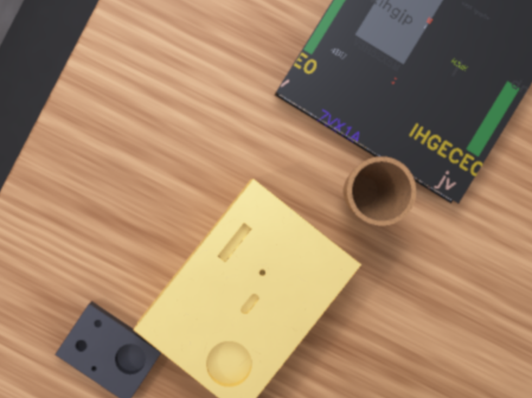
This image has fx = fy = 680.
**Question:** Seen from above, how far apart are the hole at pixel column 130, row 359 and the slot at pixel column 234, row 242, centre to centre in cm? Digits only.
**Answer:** 11.5

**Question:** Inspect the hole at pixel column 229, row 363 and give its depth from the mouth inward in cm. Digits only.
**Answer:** 0.9

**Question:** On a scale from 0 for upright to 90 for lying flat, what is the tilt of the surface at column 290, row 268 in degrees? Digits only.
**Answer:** 90

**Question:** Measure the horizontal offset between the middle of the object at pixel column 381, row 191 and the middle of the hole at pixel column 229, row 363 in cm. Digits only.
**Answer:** 15.6

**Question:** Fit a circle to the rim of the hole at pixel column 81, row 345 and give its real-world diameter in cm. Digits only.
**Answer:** 0.9

